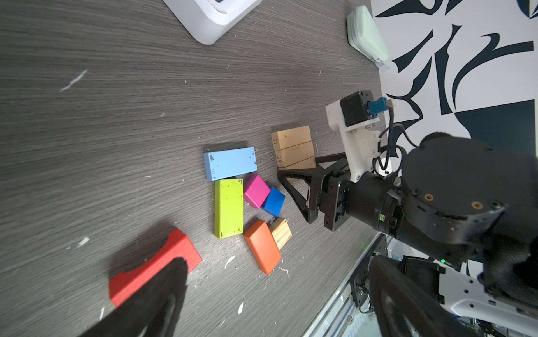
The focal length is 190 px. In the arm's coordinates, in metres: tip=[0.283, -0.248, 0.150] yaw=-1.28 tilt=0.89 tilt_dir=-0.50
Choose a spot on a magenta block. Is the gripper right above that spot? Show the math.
Magenta block: at (256, 190)
Where the gripper would land: (186, 225)
Error right in the picture ≈ 0.078 m
Error up in the picture ≈ 0.032 m
Picture right, in the arm's axes = (cos(yaw), sin(yaw)) = (cos(-1.28), sin(-1.28)) = (0.287, -0.958)
Picture up, in the arm's axes = (-sin(yaw), cos(yaw)) = (0.958, 0.287)
Move = error right · picture right + error up · picture up = 0.078 · (0.287, -0.958) + 0.032 · (0.958, 0.287) = (0.053, -0.066) m
Target = tip + move = (0.283, -0.248) + (0.053, -0.066) = (0.336, -0.314) m
Length of the move = √(0.053² + (-0.066)²) = 0.085 m
Lined up (within 0.02 m)? 0.085 ≥ 0.02, so no
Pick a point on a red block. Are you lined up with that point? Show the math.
Red block: at (178, 247)
Where the gripper would land: (186, 225)
Error right in the picture ≈ -0.015 m
Error up in the picture ≈ -0.011 m
Picture right, in the arm's axes = (cos(yaw), sin(yaw)) = (cos(-1.28), sin(-1.28)) = (0.287, -0.958)
Picture up, in the arm's axes = (-sin(yaw), cos(yaw)) = (0.958, 0.287)
Move = error right · picture right + error up · picture up = -0.015 · (0.287, -0.958) + (-0.011) · (0.958, 0.287) = (-0.015, 0.011) m
Target = tip + move = (0.283, -0.248) + (-0.015, 0.011) = (0.268, -0.237) m
Length of the move = √((-0.015)² + 0.011²) = 0.019 m
Lined up (within 0.02 m)? 0.019 < 0.02, so yes
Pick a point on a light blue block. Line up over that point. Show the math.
Light blue block: at (230, 163)
Where the gripper would land: (186, 225)
Error right in the picture ≈ 0.040 m
Error up in the picture ≈ 0.061 m
Picture right, in the arm's axes = (cos(yaw), sin(yaw)) = (cos(-1.28), sin(-1.28)) = (0.287, -0.958)
Picture up, in the arm's axes = (-sin(yaw), cos(yaw)) = (0.958, 0.287)
Move = error right · picture right + error up · picture up = 0.040 · (0.287, -0.958) + 0.061 · (0.958, 0.287) = (0.070, -0.021) m
Target = tip + move = (0.283, -0.248) + (0.070, -0.021) = (0.353, -0.269) m
Length of the move = √(0.070² + (-0.021)²) = 0.073 m
Lined up to begin with (within 0.02 m)? 0.073 ≥ 0.02, so no
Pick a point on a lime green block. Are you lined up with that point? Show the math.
Lime green block: at (228, 187)
Where the gripper would land: (186, 225)
Error right in the picture ≈ 0.039 m
Error up in the picture ≈ 0.035 m
Picture right, in the arm's axes = (cos(yaw), sin(yaw)) = (cos(-1.28), sin(-1.28)) = (0.287, -0.958)
Picture up, in the arm's axes = (-sin(yaw), cos(yaw)) = (0.958, 0.287)
Move = error right · picture right + error up · picture up = 0.039 · (0.287, -0.958) + 0.035 · (0.958, 0.287) = (0.045, -0.027) m
Target = tip + move = (0.283, -0.248) + (0.045, -0.027) = (0.328, -0.275) m
Length of the move = √(0.045² + (-0.027)²) = 0.052 m
Lined up (within 0.02 m)? 0.052 ≥ 0.02, so no
